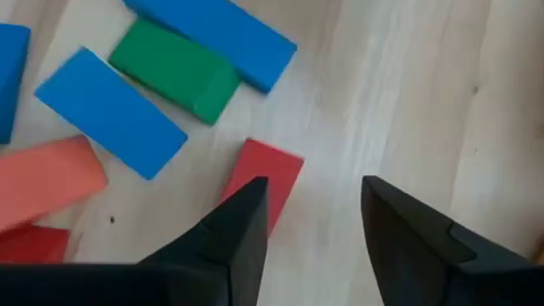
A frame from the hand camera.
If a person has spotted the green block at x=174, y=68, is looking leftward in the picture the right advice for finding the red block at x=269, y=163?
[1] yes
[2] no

2

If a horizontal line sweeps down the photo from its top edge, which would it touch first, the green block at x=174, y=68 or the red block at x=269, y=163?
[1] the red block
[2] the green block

2

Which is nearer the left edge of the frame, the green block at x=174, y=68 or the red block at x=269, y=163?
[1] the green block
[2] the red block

1

